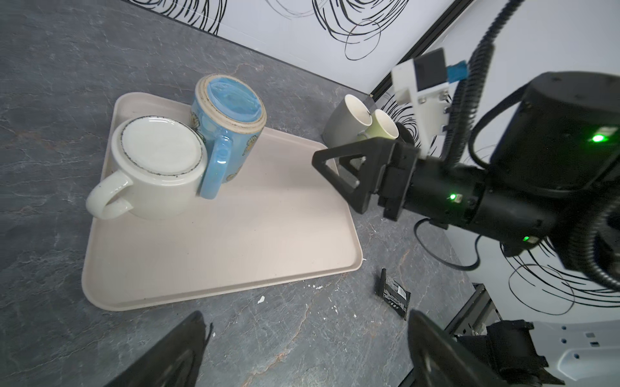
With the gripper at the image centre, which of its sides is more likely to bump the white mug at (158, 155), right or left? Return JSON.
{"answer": "left"}
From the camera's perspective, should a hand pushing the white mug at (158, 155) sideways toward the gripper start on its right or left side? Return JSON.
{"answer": "left"}
